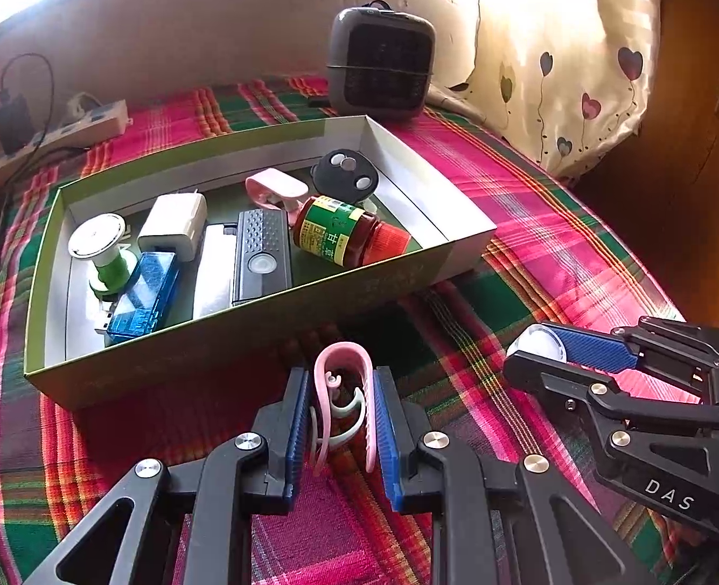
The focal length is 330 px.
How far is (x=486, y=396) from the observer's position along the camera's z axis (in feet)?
0.480

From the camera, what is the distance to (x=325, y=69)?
0.440 m

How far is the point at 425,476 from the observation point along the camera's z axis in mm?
71

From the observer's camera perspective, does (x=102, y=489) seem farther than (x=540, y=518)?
Yes

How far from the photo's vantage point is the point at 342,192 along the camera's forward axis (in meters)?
0.208

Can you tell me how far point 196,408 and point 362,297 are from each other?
0.291 ft

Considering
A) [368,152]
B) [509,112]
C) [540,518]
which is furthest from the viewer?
[509,112]

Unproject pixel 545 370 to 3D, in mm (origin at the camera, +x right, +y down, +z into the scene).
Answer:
(80, 33, 123)

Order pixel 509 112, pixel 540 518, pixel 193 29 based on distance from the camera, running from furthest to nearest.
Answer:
pixel 509 112 → pixel 193 29 → pixel 540 518

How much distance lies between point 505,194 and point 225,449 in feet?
0.980

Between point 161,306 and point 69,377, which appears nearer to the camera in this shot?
point 69,377

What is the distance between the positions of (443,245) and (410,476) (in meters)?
0.112

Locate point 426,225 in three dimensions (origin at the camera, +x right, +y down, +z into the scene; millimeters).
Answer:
(46, -46, 220)

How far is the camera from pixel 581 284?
21.5 centimetres

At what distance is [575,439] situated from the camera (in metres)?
0.135

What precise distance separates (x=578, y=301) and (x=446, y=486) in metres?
0.200

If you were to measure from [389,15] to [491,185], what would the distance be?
20.9cm

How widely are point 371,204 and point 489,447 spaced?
6.60 inches

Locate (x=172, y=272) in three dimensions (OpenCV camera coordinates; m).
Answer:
(-0.092, -0.010, 0.145)

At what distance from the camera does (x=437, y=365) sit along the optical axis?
153mm

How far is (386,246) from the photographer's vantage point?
6.25 inches

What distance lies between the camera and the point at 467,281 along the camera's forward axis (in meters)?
0.194

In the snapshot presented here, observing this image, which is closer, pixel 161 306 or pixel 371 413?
pixel 371 413
